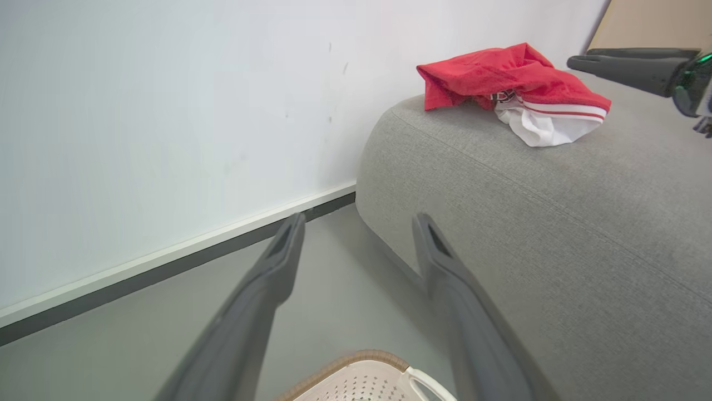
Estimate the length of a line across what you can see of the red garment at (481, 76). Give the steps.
Real span ≈ 19.5 cm
Edge pixels: (421, 75), (577, 78)
Span in the image = sqrt((577 - 421)^2 + (78 - 75)^2) = 156 px
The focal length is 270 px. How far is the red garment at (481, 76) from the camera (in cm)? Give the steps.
Depth = focal length * real span / span in the image = 270 * 19.5 / 156 = 33.8 cm
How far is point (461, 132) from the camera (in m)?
0.364
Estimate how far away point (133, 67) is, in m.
0.308
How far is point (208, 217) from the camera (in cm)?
48.1
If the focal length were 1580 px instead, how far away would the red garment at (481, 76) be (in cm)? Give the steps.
Depth = focal length * real span / span in the image = 1580 * 19.5 / 156 = 197.5 cm
